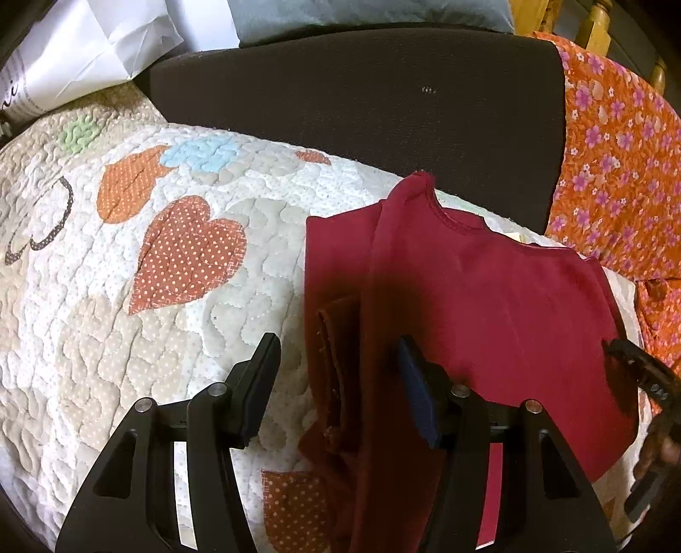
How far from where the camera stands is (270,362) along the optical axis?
3.83 inches

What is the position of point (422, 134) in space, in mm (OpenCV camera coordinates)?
(98, -165, 257)

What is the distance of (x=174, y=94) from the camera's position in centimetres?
24.6

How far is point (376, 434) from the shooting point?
100 mm

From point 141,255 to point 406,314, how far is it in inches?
7.02

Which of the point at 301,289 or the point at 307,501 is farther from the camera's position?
the point at 301,289

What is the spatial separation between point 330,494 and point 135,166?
31.0 centimetres

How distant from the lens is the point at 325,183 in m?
0.225

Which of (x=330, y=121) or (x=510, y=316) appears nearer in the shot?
(x=510, y=316)

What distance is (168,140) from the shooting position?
22.1 cm

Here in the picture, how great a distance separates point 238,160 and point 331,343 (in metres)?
0.202

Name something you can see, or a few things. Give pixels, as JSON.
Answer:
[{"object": "quilt", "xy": [85, 348]}]

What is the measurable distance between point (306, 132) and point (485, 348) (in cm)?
28.6

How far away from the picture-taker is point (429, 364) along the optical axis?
9.1 cm

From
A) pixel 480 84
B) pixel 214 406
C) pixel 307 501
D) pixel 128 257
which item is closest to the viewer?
pixel 214 406

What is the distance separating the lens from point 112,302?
0.126 meters

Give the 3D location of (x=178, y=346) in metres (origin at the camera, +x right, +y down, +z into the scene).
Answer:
(-0.092, 0.039, 0.128)

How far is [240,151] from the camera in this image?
23.2cm
